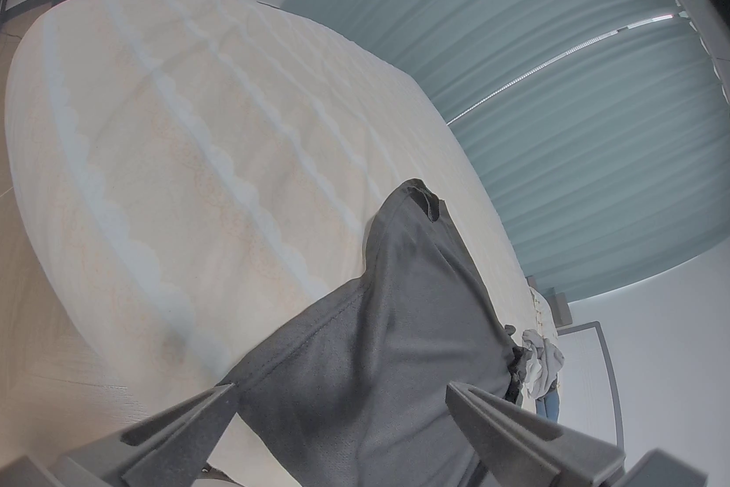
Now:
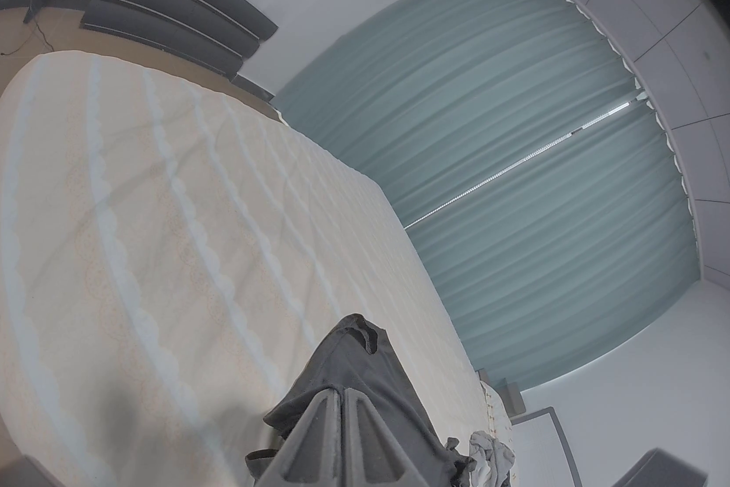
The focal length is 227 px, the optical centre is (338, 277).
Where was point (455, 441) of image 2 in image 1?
[512, 329]
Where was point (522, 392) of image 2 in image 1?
[570, 304]
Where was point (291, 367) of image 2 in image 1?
[364, 212]
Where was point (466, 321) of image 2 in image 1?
[515, 225]
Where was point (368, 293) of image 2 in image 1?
[423, 167]
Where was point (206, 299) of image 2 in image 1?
[275, 142]
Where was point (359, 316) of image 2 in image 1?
[419, 181]
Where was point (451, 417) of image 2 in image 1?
[507, 308]
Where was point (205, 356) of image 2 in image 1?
[282, 188]
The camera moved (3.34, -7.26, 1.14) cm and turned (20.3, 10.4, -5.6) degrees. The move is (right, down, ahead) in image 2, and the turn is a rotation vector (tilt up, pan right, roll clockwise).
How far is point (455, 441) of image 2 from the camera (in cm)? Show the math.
Same point in image 1: (512, 329)
Lens distortion: too large to triangulate
Depth ≈ 44.0 cm
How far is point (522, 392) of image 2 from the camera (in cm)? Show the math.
Same point in image 1: (570, 304)
Lens distortion: too large to triangulate
Depth ≈ 144.1 cm
